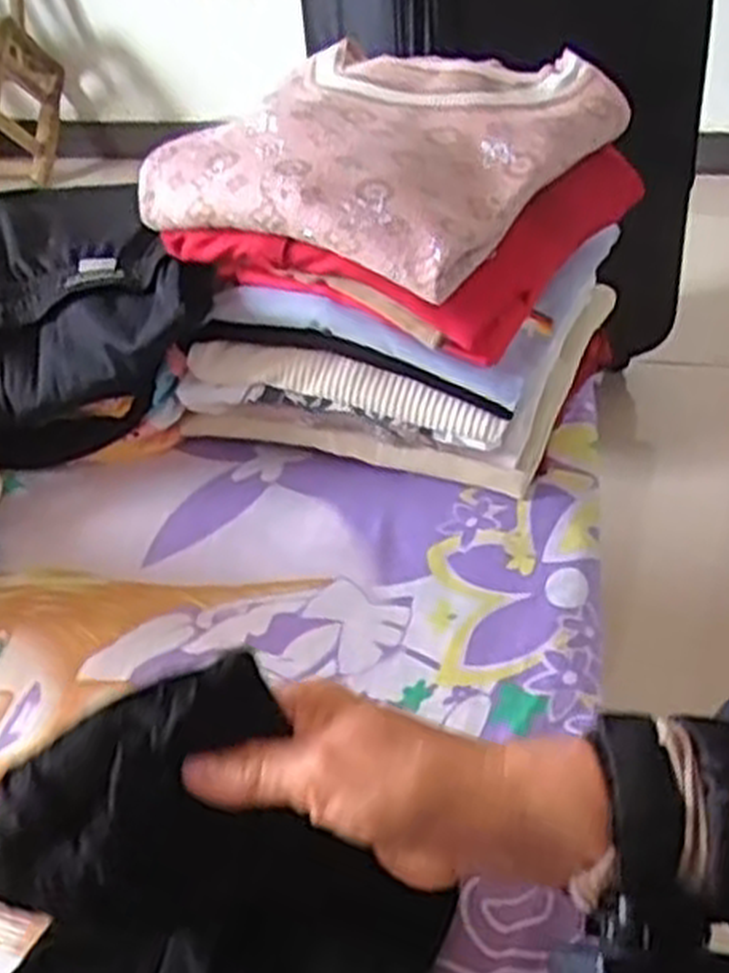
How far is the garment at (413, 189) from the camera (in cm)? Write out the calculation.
Edges: (141, 217), (629, 109)
True size ≈ 31.3 cm
Apparent size = √((629 - 141)² + (217 - 109)²) = 500 px
Focal length ≈ 1040 px
Distance from the camera = focal length · true size / apparent size = 1040 · 31.3 / 500 = 65.1 cm
